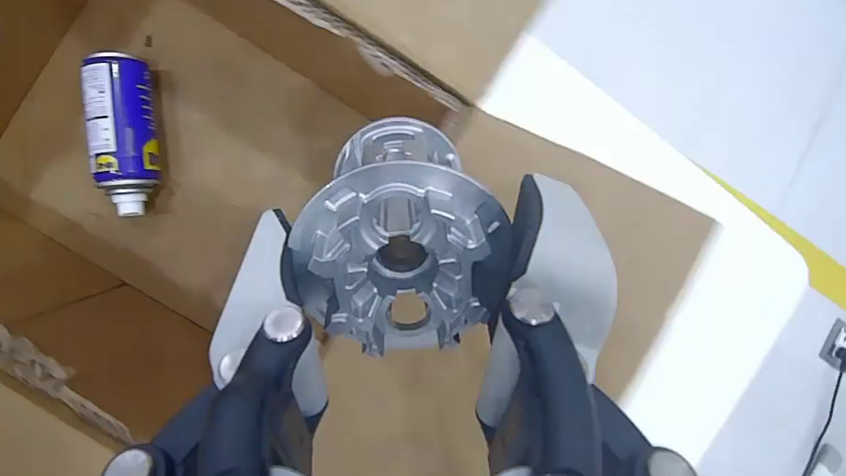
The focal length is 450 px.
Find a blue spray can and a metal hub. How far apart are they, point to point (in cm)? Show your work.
Blue spray can: pixel (115, 80), depth: about 30.9 cm
Metal hub: pixel (402, 226), depth: about 10.3 cm
Offset across the image: about 22.3 cm
Depth offset = 30.9 - 10.3 = 20.6 cm
Total distance = sqrt(offset across the image^2 + depth offset^2) = sqrt(22.3^2 + 20.6^2) = 30.4 cm
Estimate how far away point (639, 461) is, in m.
0.070
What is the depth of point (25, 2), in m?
0.301
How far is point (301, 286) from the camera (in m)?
0.109
